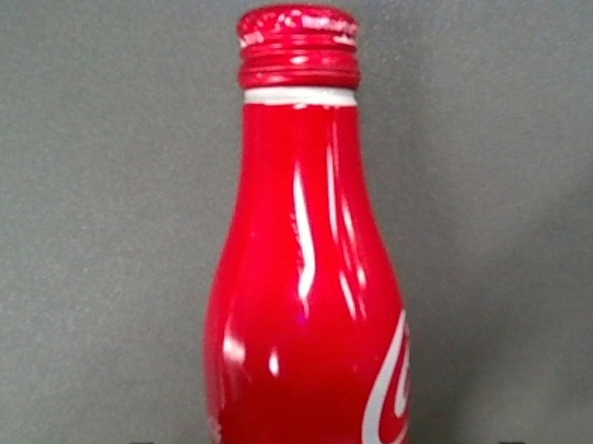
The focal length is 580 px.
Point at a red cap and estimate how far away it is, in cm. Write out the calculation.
Position in the image: (298, 44)
Opposite edges: (240, 47), (357, 47)
Size in pixels = 357 − 240 = 117 px
Physical size ≈ 2.7 cm
Depth = focal length × physical size / size in pixels = 580 × 2.7 / 117 = 13.4 cm
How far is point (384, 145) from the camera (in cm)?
16.7
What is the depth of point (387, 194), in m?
0.169
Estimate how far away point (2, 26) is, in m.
0.163
